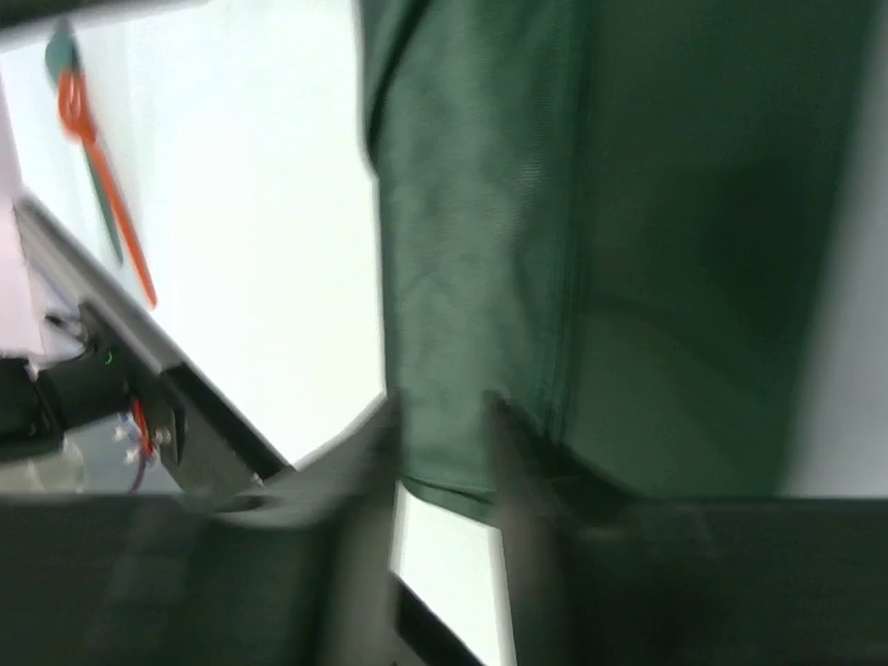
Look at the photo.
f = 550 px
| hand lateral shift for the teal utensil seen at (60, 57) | left 28.8 centimeters |
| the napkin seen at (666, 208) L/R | right |
